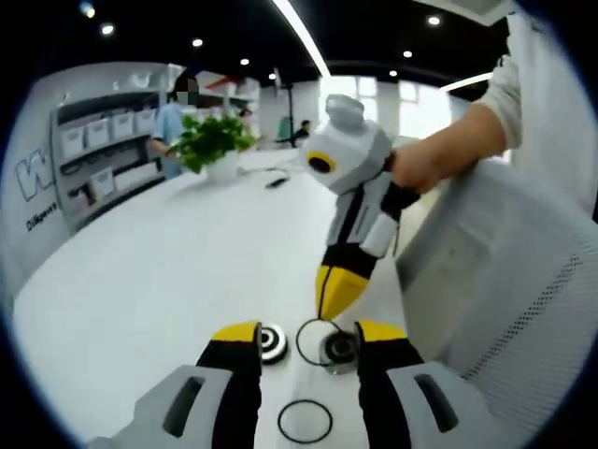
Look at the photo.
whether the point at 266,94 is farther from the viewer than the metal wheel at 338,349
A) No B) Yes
B) Yes
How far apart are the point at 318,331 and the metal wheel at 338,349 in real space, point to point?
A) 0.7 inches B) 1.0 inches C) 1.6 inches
C) 1.6 inches
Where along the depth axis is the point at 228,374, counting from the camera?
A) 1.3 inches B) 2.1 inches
B) 2.1 inches
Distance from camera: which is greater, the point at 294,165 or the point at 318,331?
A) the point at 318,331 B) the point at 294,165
B) the point at 294,165
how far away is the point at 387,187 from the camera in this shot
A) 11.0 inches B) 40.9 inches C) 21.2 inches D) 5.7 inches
D) 5.7 inches
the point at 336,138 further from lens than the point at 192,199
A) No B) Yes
A) No
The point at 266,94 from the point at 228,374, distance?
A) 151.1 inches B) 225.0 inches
B) 225.0 inches
